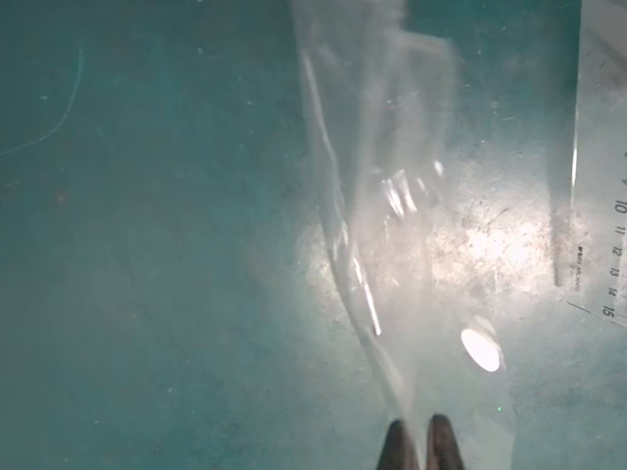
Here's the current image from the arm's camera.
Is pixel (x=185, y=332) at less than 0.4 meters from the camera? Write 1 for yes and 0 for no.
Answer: 1
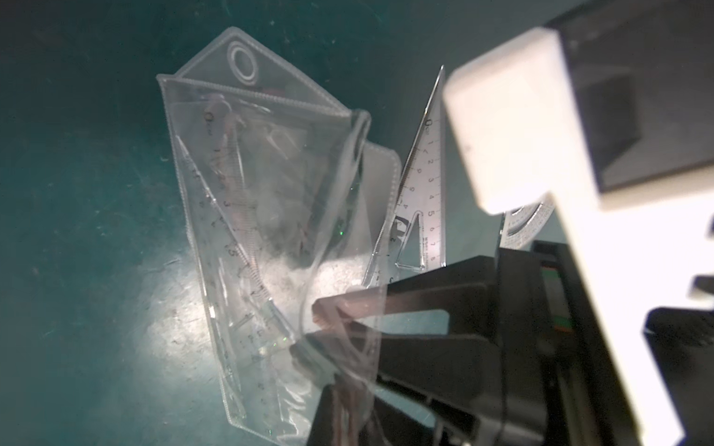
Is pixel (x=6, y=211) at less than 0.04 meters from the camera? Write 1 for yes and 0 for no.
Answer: 0
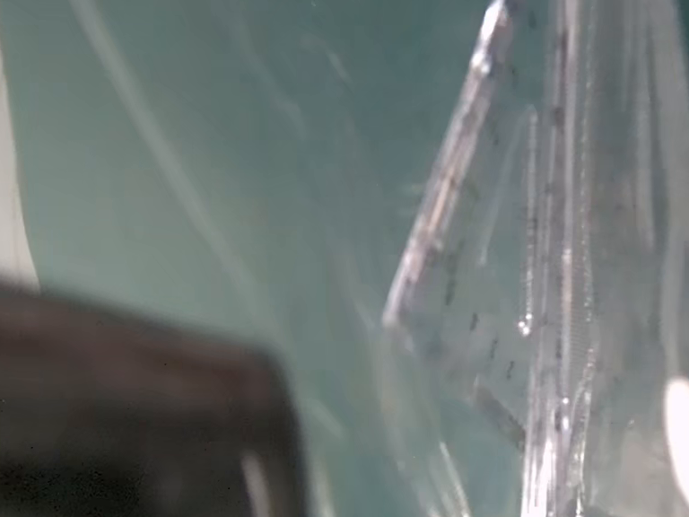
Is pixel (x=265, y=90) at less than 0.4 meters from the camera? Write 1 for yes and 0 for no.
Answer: 1
